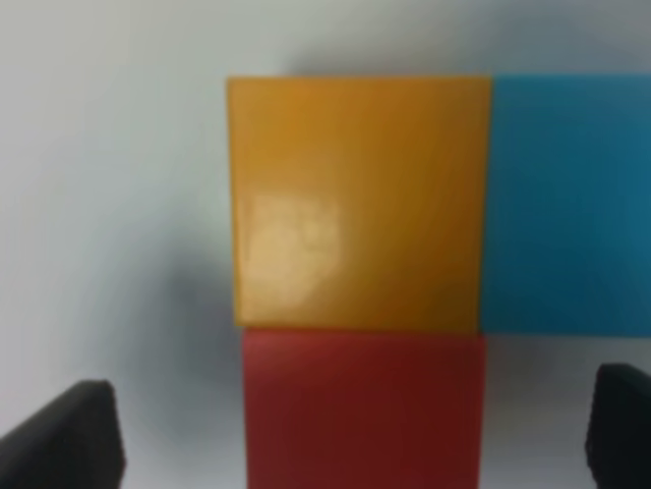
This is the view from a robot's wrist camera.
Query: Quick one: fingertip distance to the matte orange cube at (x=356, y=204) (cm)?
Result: 4.1 cm
